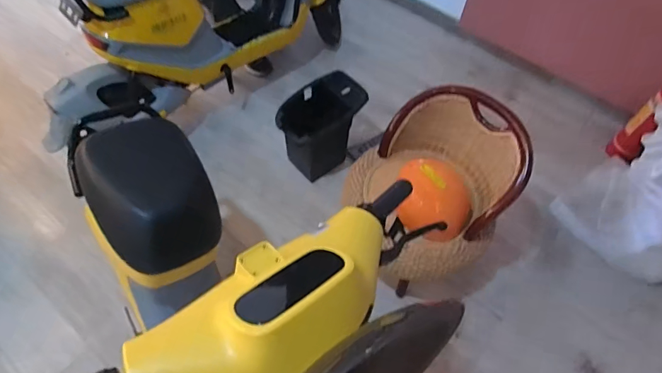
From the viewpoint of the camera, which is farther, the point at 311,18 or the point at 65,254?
the point at 311,18

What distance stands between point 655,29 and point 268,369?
5.835 ft

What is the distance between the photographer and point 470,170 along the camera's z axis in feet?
4.641

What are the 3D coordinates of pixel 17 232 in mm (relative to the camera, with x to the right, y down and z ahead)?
(-1171, 172, 1548)

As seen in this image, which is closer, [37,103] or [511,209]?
[511,209]

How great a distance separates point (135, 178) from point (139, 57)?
0.797 meters

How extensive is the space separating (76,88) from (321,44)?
1118mm

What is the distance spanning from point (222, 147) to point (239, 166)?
0.351 feet

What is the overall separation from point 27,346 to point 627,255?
2.120 meters

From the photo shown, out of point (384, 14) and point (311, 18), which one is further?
point (384, 14)

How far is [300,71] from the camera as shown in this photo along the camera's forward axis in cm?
207.2

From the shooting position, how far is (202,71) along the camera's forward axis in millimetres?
1699

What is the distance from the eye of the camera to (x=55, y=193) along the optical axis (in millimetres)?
1585

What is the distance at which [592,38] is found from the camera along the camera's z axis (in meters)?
1.722

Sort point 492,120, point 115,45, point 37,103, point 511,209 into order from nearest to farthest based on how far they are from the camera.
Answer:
1. point 492,120
2. point 115,45
3. point 511,209
4. point 37,103

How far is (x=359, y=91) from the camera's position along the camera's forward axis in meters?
1.592

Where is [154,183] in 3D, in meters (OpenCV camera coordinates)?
(-0.369, -0.006, 0.878)

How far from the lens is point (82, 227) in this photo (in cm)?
151.9

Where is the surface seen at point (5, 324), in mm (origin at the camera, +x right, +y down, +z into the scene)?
(-1103, 467, 1388)

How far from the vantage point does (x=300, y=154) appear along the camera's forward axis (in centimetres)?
175.2

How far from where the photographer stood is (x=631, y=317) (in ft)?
5.181

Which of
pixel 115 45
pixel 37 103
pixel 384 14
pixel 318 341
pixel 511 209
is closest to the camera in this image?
pixel 318 341

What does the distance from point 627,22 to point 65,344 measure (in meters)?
2.273
